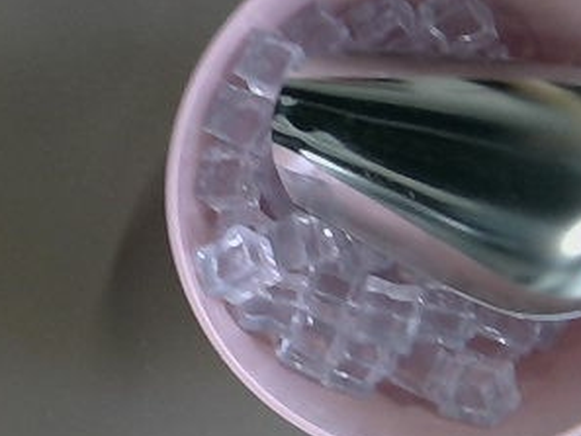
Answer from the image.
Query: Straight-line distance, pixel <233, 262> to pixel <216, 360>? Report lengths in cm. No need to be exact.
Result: ~8 cm
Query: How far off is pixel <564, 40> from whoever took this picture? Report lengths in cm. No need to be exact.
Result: ~38 cm
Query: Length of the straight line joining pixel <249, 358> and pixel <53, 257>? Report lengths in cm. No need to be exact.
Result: ~12 cm
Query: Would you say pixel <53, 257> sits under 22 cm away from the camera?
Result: No
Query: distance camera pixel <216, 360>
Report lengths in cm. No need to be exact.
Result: ~42 cm
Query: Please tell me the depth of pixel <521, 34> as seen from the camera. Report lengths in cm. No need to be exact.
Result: ~39 cm
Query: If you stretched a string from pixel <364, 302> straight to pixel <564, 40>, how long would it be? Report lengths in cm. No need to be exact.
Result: ~13 cm
